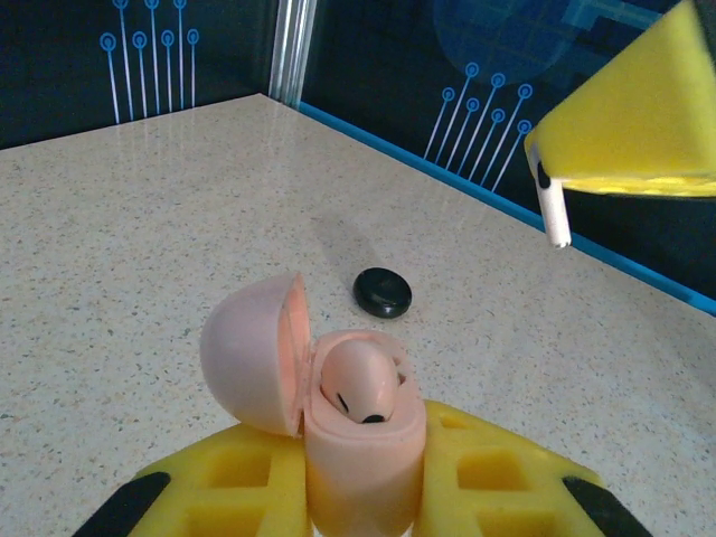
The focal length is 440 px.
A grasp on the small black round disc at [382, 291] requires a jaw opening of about 48mm.
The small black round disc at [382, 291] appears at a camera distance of 347mm.
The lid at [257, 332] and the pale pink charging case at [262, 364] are 5mm apart.
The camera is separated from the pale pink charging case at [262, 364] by 63mm.
